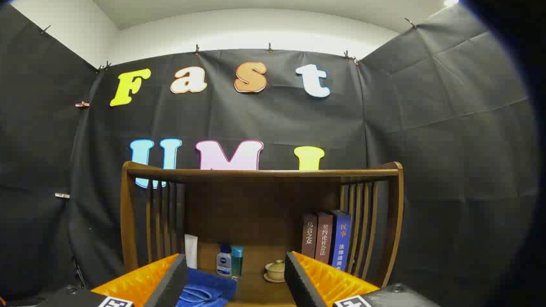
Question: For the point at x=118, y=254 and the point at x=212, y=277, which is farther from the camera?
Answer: the point at x=118, y=254

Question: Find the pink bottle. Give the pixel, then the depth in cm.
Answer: pink bottle not found

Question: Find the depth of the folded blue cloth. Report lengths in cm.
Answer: 34.7 cm

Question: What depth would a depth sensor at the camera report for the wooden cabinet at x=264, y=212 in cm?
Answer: 66.8 cm

